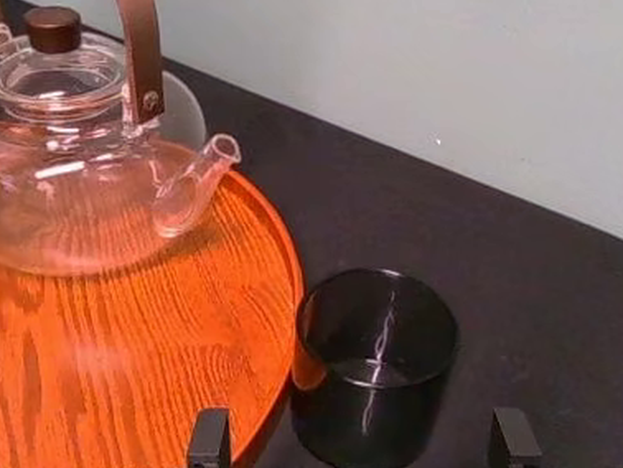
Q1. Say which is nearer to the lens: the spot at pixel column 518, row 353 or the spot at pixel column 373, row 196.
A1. spot at pixel column 518, row 353

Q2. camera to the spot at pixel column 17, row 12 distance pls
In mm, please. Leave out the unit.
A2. 661

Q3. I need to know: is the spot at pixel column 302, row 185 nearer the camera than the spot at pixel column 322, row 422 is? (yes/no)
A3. no

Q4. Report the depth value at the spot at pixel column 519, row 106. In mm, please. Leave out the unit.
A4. 419

